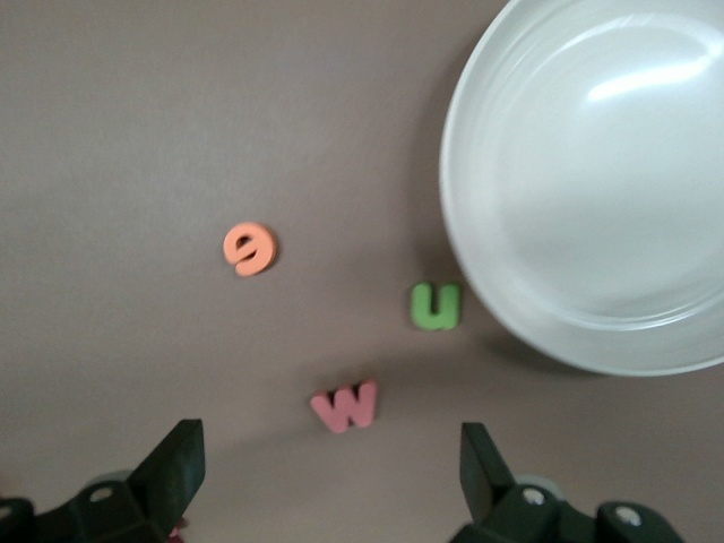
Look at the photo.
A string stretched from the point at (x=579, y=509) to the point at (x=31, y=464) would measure 31.9cm.
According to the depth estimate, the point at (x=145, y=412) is 24.8cm from the camera.
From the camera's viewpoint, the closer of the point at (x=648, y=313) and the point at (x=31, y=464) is the point at (x=648, y=313).
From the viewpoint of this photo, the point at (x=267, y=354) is 24.0cm away.
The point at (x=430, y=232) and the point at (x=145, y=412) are 18.9cm apart.
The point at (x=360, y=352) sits 23.8cm from the camera.
